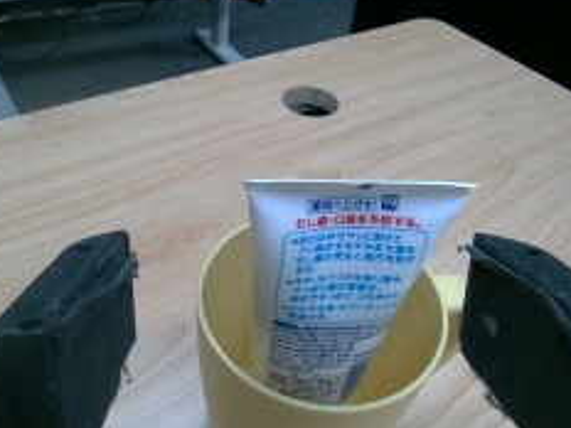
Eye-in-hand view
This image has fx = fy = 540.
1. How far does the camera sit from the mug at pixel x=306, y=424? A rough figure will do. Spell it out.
One hundred sixty-two millimetres.
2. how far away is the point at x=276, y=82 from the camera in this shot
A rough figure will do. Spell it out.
Four hundred eighty-four millimetres.
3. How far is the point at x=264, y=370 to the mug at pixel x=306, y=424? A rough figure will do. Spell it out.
Twenty-nine millimetres.
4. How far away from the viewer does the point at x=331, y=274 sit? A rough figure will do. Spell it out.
One hundred fifty-five millimetres.
